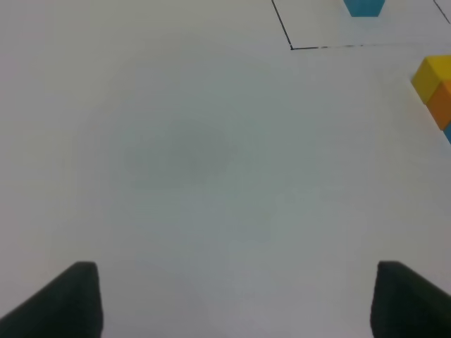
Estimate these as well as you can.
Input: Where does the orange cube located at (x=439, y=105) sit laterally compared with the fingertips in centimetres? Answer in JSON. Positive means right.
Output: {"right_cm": 22.6}
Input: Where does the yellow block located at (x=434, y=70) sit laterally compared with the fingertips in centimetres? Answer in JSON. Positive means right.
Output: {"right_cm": 22.0}
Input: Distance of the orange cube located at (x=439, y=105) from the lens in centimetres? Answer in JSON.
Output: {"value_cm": 46.8}
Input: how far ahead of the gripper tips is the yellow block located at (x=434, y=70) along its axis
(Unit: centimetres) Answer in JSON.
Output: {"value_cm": 36.8}
